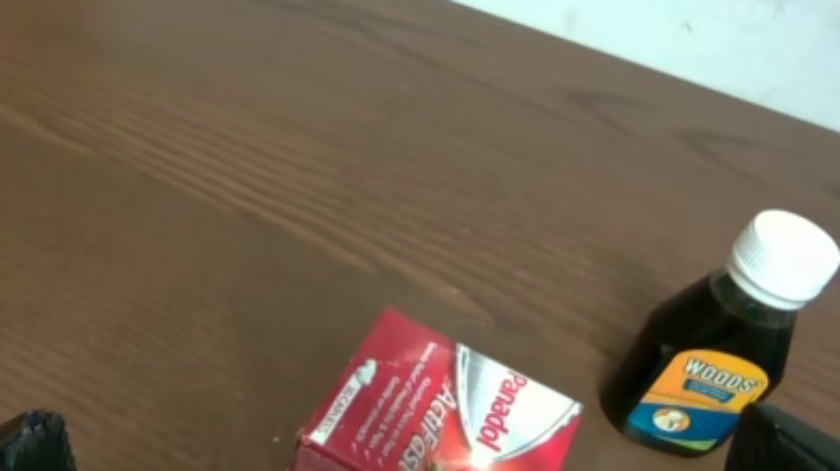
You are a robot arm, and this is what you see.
- Say someone nudges the white cap at (785,258) straight toward the middle of the picture. Would it slide right or left?
1) left
2) right
- 1)
- If an object at the centre and the white cap at (785,258) were listed from right to left, would the white cap at (785,258) be listed before or after the centre object?
1) after
2) before
- 2)
